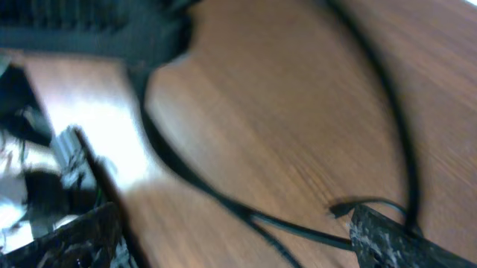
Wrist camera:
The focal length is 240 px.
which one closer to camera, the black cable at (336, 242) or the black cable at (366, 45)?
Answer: black cable at (336, 242)
